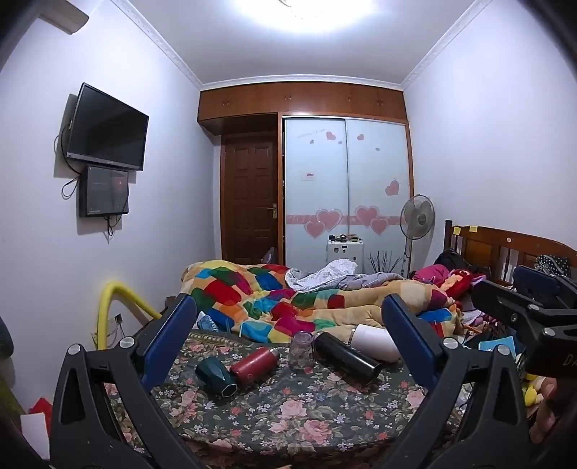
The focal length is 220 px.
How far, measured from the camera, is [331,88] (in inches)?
86.81

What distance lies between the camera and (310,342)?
0.49 meters

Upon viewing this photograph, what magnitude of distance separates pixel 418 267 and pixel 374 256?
0.55m

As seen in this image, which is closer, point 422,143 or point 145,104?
point 145,104

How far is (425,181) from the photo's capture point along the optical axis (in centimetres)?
200.0

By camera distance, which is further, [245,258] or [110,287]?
[245,258]

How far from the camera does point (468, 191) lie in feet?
4.22

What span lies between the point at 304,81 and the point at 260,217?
6.235 feet

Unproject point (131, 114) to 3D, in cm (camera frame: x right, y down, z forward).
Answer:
(-110.5, -82.4, 109.6)

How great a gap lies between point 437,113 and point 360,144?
0.97 metres

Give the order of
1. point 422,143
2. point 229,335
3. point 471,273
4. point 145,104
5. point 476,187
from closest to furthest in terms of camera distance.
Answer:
point 229,335 → point 471,273 → point 476,187 → point 145,104 → point 422,143

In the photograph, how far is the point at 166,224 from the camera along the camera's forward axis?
183.4cm

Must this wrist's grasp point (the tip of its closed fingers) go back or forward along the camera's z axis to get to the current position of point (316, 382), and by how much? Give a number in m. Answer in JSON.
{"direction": "forward", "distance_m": 0.304}

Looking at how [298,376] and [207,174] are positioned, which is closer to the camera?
[298,376]

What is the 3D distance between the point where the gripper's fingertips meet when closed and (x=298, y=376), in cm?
45.8

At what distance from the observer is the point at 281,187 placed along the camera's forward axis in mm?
2385

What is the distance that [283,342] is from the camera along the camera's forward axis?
728mm

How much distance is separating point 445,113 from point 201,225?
297.7 centimetres

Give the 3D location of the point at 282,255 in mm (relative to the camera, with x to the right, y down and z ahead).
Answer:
(-73, 259, 2478)

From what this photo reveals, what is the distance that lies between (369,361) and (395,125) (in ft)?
8.66

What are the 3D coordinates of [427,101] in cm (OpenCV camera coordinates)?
(142.7, -134.5, 165.9)

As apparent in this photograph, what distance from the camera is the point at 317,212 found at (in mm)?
2426

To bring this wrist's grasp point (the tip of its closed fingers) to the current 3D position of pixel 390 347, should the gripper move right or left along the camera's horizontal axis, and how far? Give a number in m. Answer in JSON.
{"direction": "right", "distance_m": 0.250}

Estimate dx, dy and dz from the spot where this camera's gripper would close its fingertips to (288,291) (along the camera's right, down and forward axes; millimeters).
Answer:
(-2, 272, 999)

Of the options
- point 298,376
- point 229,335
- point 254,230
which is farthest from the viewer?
point 254,230

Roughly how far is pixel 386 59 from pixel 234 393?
107.64 inches

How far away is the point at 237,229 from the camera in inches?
122.70
